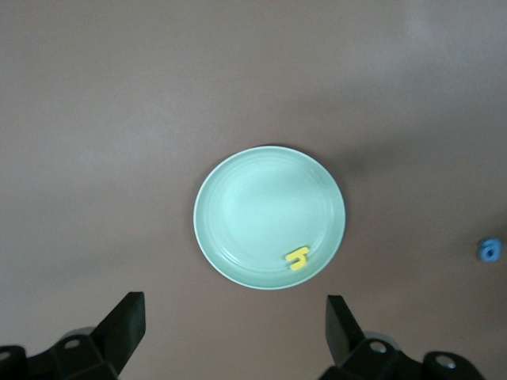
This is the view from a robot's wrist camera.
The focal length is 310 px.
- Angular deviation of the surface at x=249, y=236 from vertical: 89°
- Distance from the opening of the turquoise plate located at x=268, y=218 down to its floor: 0.9 inches
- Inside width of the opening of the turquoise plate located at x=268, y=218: 7.5 inches
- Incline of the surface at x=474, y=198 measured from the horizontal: 0°
